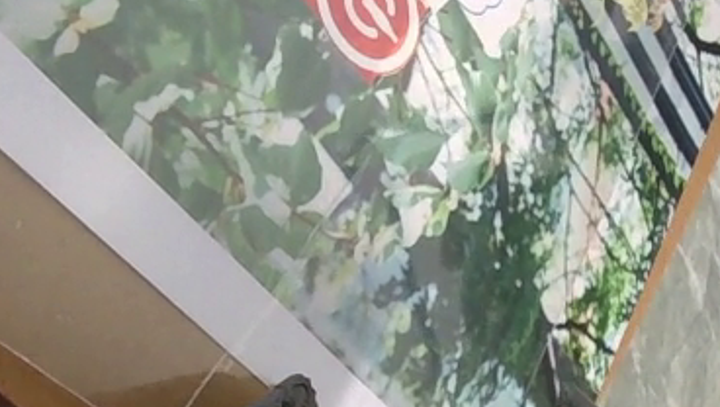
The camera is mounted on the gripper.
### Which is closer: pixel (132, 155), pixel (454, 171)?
pixel (132, 155)

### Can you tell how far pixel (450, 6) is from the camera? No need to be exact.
8 in

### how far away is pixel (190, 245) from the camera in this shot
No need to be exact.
6 in

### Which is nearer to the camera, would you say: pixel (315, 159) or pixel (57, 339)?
pixel (57, 339)

